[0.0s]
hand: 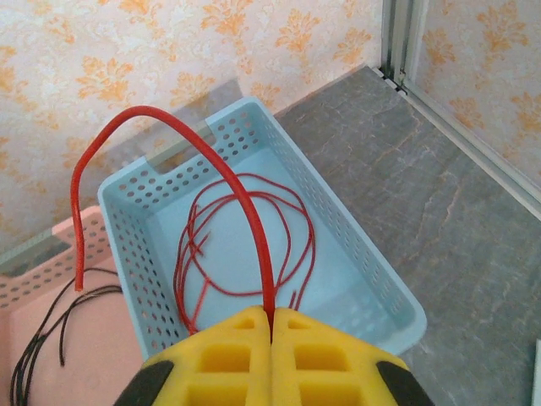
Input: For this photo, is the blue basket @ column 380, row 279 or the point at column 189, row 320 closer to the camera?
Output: the blue basket @ column 380, row 279
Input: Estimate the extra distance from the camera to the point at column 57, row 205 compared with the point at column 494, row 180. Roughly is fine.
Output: roughly 6 cm
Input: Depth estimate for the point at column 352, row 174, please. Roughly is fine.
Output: roughly 40 cm
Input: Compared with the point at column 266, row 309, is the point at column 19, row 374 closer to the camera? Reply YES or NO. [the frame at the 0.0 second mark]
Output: NO
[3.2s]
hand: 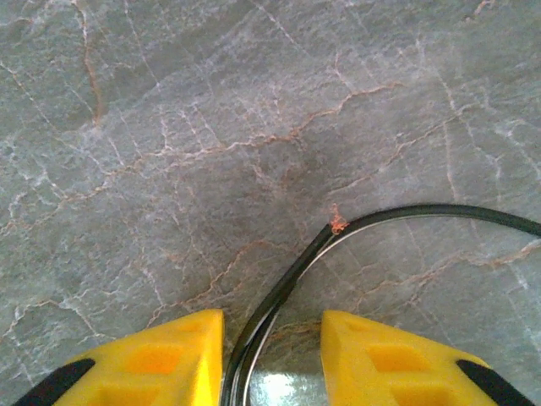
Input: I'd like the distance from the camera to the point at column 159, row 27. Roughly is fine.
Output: roughly 9 cm
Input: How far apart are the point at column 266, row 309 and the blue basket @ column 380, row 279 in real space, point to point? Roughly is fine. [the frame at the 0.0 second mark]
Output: roughly 22 cm
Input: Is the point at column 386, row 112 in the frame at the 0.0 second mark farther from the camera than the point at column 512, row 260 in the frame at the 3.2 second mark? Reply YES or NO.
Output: YES
